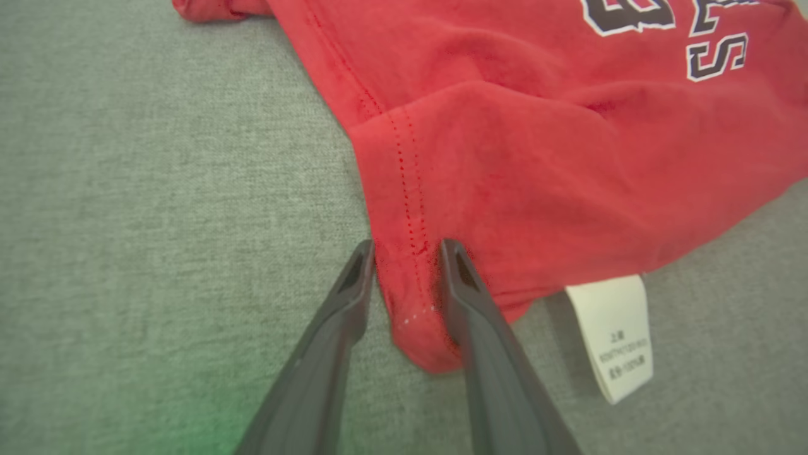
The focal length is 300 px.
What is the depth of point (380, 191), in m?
0.10
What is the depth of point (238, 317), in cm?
8.4
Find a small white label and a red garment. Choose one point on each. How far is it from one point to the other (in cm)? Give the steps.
Small white label: at (610, 302), depth ≈ 9.3 cm
Red garment: at (576, 130), depth ≈ 11.2 cm
Gap across the image ≈ 6.0 cm
Depth gap = 11.2 − 9.3 = 1.9 cm
Distance = √(gap across the image² + depth gap²) = √(6.0² + 1.9²) = 6.3 cm
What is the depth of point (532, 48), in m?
0.13
